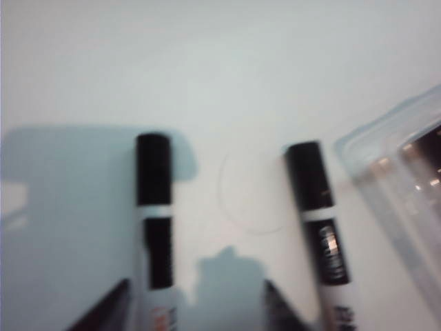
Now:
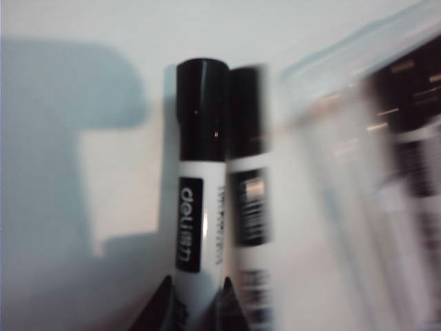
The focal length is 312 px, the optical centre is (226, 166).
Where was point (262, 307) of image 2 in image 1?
out of view
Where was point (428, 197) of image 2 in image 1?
out of view
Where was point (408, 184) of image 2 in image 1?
out of view
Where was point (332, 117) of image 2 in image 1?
[388, 175]
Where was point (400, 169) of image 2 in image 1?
out of view
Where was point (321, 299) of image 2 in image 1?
out of view
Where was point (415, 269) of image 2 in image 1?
out of view
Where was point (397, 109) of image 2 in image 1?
out of view
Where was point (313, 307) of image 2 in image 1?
out of view
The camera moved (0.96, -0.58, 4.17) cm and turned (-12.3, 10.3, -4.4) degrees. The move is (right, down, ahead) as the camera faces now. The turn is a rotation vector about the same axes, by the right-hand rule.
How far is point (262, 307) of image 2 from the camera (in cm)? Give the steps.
Match in image 1: out of view, so can't triangulate
Depth: about 11.9 cm
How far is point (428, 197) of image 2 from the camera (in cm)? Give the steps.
Match in image 1: out of view, so can't triangulate
Depth: about 14.4 cm
